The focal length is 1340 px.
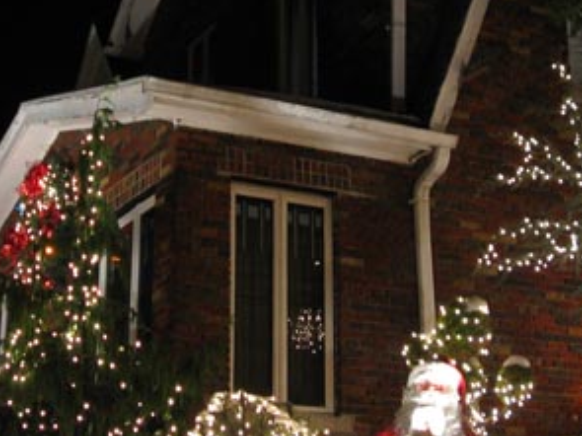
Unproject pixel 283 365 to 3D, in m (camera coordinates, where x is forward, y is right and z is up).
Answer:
(10.65, -0.06, -1.16)

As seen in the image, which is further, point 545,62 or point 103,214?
point 545,62

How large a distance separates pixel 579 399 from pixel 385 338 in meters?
1.86

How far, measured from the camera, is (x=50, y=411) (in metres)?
9.44

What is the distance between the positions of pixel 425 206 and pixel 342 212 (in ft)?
2.32

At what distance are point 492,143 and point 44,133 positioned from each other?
4.06 metres

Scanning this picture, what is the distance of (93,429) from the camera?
9.14 meters

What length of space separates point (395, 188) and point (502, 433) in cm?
215

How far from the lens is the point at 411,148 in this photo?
36.6 feet

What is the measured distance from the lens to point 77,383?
9.32m

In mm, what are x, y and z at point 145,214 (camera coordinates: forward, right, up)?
(11244, -1227, 35)

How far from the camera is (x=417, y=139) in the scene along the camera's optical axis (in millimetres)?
11016

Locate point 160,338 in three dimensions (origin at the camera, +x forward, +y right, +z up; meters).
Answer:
(10.25, -0.99, -0.91)

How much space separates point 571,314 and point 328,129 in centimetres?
264

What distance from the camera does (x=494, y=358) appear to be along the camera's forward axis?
433 inches

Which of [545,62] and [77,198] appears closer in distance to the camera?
[77,198]

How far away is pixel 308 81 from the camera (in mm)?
12837

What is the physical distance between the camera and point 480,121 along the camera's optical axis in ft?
37.9

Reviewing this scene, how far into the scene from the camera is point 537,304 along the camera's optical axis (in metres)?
11.5

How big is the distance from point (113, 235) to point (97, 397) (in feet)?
4.25
